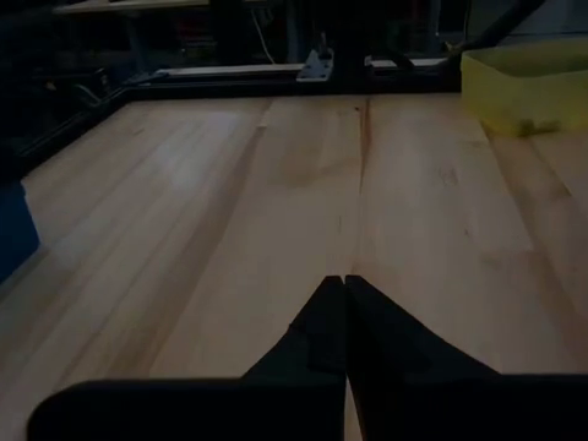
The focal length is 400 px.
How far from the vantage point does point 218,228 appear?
0.341 metres

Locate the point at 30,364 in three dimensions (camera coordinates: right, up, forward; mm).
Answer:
(-159, -87, 243)

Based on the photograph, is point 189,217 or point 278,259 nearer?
point 278,259

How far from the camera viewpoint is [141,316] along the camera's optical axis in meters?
0.266

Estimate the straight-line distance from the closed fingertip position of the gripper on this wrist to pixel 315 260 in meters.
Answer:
0.186

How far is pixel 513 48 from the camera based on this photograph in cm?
48.4

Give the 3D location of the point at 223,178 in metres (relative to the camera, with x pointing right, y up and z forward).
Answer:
(-0.072, 0.043, 0.412)

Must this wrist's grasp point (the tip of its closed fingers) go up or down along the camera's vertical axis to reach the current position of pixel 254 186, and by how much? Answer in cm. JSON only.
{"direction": "up", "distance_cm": 5.3}

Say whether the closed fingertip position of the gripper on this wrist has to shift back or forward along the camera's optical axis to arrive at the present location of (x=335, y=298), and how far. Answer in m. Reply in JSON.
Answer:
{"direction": "back", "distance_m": 0.021}

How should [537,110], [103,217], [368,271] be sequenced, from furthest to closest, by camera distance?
1. [537,110]
2. [103,217]
3. [368,271]

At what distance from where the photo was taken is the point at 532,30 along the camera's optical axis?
52.1 centimetres

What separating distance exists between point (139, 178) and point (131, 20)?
10.323 ft

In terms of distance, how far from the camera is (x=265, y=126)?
0.512 meters

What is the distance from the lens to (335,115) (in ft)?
1.714

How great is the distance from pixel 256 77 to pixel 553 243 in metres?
0.505

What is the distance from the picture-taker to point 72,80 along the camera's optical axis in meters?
2.171

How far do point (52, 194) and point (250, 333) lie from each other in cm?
29.8

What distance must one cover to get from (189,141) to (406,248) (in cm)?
31.6

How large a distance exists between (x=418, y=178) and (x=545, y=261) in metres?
0.139

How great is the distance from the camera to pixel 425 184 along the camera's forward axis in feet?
1.205

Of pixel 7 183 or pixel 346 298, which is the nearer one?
pixel 346 298

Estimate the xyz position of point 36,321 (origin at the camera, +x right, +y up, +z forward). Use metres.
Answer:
(-0.174, -0.068, 0.272)

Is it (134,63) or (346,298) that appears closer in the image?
(346,298)

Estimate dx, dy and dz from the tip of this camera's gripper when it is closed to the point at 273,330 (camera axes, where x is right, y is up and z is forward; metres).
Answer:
(-0.027, -0.048, 0.137)

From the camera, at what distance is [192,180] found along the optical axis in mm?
413

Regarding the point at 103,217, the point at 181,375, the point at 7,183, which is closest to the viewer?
the point at 181,375

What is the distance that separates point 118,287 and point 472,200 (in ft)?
0.963
